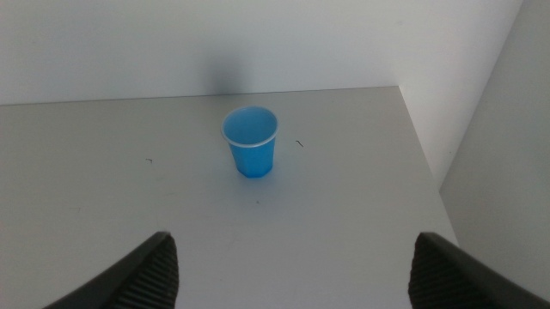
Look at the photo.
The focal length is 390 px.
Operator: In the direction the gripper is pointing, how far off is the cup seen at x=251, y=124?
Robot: ~15.1in.
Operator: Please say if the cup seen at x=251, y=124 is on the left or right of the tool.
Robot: Left.
